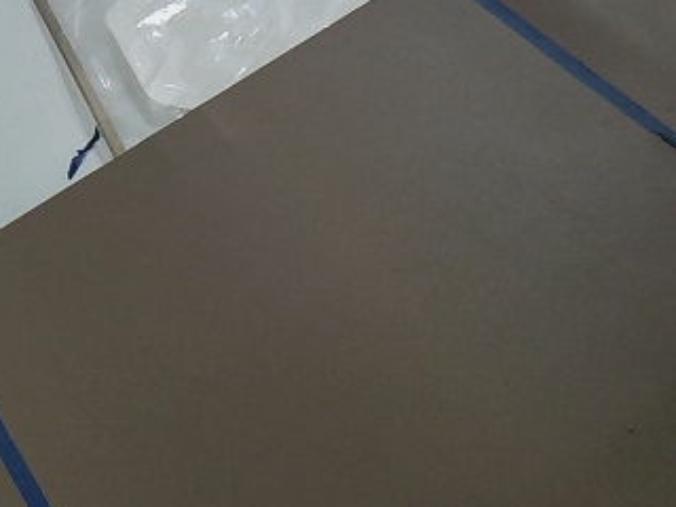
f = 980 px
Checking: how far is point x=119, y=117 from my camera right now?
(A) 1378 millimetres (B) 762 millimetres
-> B
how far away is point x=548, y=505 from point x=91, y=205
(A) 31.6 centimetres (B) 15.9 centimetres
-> A
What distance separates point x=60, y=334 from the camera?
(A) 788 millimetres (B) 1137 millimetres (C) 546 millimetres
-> C
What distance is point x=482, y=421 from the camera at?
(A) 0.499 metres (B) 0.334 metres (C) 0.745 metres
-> A
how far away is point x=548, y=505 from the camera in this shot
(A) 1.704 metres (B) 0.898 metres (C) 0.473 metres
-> C
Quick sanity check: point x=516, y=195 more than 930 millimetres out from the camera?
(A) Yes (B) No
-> B
